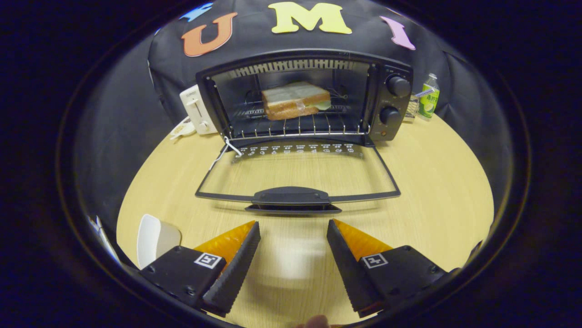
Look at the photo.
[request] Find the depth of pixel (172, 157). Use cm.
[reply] about 29.5 cm
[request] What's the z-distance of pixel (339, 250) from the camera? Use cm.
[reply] about 9.8 cm
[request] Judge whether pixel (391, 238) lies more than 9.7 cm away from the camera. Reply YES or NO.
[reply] YES
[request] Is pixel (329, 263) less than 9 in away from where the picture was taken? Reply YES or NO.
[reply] YES
